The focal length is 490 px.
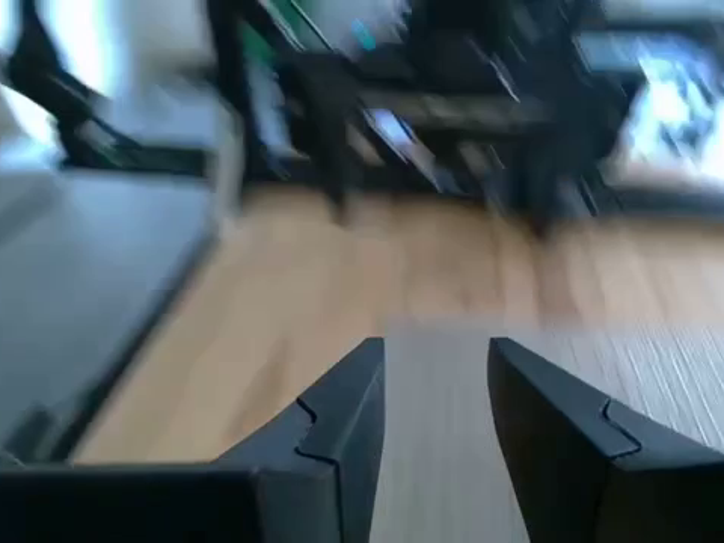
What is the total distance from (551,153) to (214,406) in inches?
16.64

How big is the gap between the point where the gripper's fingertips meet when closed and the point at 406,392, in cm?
29.5

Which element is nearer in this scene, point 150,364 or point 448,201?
point 150,364

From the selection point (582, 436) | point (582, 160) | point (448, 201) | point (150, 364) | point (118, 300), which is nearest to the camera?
point (582, 436)

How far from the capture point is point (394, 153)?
58.4 centimetres

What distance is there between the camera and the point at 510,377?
0.086 meters

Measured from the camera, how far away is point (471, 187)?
0.584 m

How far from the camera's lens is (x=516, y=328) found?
1.440 ft

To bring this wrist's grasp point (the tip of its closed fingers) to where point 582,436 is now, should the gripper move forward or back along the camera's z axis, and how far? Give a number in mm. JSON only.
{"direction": "back", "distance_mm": 47}

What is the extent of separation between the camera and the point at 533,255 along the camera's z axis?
1.697ft

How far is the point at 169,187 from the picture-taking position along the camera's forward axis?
25.15 inches

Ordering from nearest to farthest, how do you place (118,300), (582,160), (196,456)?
(196,456) < (118,300) < (582,160)

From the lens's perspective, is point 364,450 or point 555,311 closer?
point 364,450

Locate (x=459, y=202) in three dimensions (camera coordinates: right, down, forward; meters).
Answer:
(0.121, -0.084, 0.597)

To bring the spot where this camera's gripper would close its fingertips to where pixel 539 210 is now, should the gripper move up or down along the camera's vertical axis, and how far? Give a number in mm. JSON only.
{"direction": "up", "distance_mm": 91}

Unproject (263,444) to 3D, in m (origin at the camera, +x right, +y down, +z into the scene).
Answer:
(-0.012, 0.022, 0.062)

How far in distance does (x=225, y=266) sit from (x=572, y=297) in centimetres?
35.3

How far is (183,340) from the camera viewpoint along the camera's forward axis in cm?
44.4

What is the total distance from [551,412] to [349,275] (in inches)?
17.13

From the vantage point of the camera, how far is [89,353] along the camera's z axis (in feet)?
1.428

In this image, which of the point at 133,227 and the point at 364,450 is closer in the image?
the point at 364,450

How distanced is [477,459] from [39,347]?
38.2 cm

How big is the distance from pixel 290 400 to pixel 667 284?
38.7cm

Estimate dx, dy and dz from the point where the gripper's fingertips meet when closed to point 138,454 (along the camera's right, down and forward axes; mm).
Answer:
(-179, 114, 254)

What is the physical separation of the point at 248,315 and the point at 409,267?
0.168 metres

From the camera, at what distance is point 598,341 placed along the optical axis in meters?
0.423

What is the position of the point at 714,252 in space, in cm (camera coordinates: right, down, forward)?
(39.0, -2.1, 51.3)
